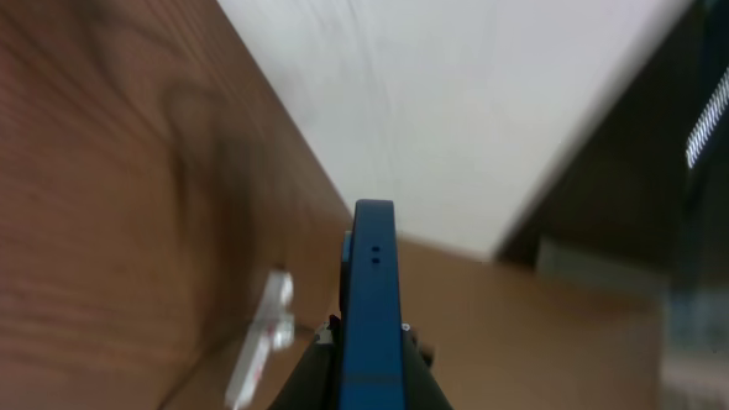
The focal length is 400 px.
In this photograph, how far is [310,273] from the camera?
862 millimetres

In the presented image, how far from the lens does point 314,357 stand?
7.7 cm

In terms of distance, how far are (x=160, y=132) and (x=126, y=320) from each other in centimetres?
17.9

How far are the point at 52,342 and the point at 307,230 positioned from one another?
1.590 feet

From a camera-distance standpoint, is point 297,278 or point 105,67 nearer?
point 105,67

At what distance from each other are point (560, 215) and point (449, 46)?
763mm

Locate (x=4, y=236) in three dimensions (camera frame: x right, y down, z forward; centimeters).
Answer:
(-22.8, 2.0, 25.3)

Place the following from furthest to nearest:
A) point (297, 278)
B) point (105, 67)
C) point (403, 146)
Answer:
point (297, 278)
point (403, 146)
point (105, 67)

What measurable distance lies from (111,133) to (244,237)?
0.260 m

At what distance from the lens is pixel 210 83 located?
39.9cm

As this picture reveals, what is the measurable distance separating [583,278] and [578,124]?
29.70 inches

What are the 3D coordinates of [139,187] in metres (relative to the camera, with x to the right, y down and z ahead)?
(-0.196, -0.015, 0.347)

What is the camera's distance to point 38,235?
0.896ft

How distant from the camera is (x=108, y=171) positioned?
31.3 cm

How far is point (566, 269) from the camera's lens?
3.332ft

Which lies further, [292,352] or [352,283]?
[292,352]

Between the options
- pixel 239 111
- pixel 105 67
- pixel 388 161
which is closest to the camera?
pixel 105 67

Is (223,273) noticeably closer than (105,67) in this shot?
No

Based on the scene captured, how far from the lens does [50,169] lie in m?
0.269

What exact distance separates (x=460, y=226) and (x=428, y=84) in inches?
19.29

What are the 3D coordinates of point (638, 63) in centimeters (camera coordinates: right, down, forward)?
(20.4, -10.5, 29.6)

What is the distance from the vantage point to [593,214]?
92.0cm

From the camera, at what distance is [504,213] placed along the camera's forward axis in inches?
26.92
